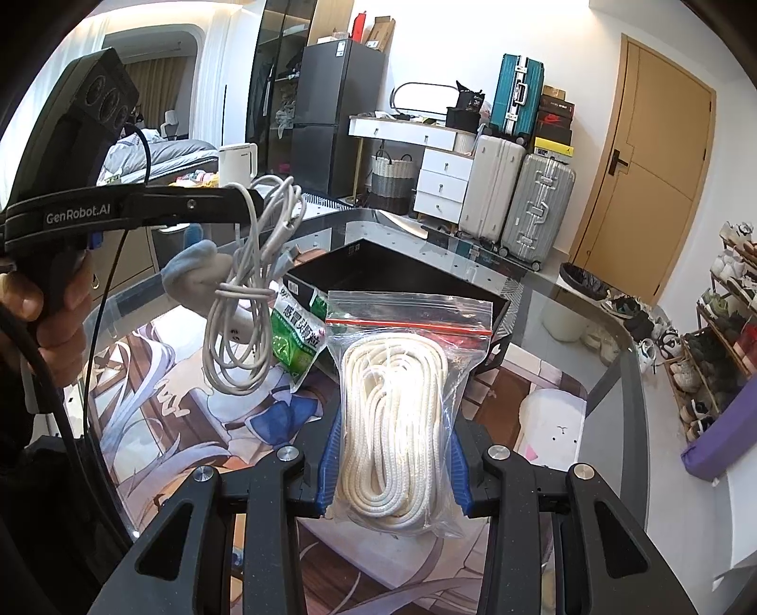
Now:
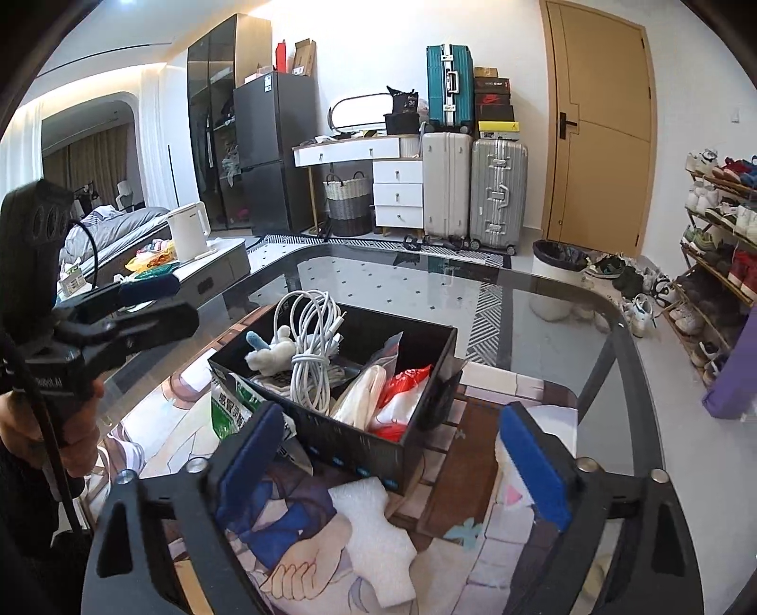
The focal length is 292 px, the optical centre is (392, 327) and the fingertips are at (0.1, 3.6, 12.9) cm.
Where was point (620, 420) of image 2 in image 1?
[616, 432]
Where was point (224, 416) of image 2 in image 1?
[286, 327]
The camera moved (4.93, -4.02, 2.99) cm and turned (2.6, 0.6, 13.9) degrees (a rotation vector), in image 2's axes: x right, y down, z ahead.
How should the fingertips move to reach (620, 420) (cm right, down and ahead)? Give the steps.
Same point in image 1: (616, 432)
Lens distortion: too large to triangulate
Depth ~ 22.4 cm
Right of the camera ~ 24.0 cm
Down from the camera ~ 9.8 cm
From the fingertips = (right, down, depth) - fingertips = (24.0, 9.8, 22.4) - (0.1, 3.6, 12.9) = (23.9, 6.2, 9.5) cm
Is that point where the fingertips would close? no
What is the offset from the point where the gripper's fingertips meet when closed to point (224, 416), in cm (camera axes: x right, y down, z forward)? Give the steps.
Same point in image 1: (286, 327)
Lens distortion: too large to triangulate
Depth ~ 20.2 cm
Right of the camera ~ -13.7 cm
Down from the camera ~ 7.3 cm
From the fingertips = (right, down, depth) - fingertips = (-13.7, 7.3, 20.2) - (0.1, 3.6, 12.9) = (-13.8, 3.7, 7.3) cm
Is that point where the fingertips would close? no
